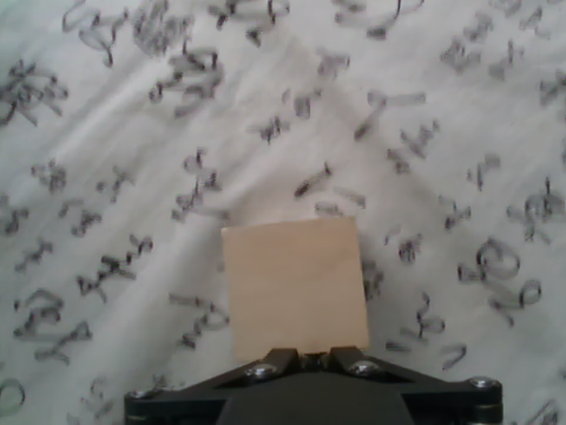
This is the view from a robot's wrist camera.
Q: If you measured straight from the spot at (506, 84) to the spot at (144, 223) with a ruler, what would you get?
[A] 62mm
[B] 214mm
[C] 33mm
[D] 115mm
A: B
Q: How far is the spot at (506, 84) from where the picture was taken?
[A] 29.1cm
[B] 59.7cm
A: A
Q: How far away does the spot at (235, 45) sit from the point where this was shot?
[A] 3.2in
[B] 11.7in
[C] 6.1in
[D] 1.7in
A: B
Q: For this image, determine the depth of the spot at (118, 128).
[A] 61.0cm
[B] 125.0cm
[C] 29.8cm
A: C
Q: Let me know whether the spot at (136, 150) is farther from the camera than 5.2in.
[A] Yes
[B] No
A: A
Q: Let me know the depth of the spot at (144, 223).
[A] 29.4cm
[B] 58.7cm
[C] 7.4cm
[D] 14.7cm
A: A
